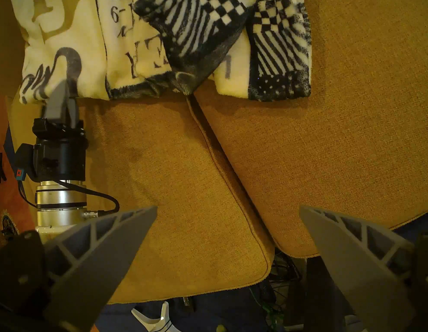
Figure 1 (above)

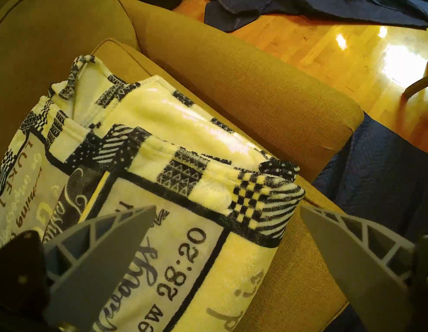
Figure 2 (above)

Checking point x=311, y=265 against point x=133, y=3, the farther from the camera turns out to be point x=133, y=3.
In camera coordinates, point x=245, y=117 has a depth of 40.3 cm.
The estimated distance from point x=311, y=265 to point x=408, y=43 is 147.1 cm.
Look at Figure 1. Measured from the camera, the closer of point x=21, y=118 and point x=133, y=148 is point x=133, y=148.
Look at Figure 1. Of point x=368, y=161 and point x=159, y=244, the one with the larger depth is point x=159, y=244.
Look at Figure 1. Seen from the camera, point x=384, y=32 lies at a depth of 18.3 cm.
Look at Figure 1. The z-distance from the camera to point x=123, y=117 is 35.5 cm.
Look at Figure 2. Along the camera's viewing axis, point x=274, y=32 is 116.9 cm out.
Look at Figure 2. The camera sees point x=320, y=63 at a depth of 103.7 cm.
